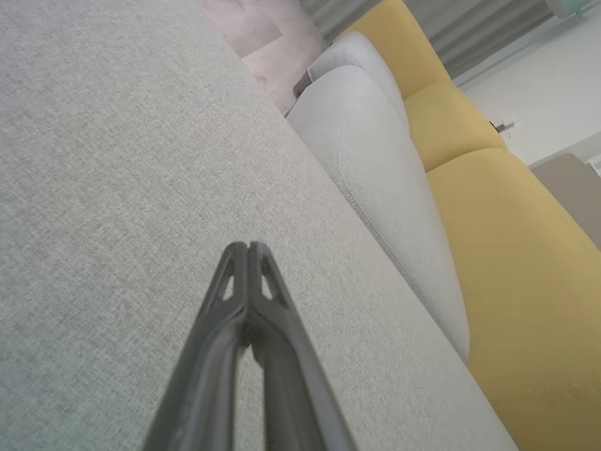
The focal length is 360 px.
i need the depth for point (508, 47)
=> around 325.5 centimeters
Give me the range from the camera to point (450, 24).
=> around 325.6 centimeters
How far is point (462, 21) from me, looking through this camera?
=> around 323.0 centimeters
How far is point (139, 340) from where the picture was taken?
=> around 14.0 centimeters
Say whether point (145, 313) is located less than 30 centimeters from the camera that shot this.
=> yes
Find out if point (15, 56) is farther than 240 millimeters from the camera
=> no
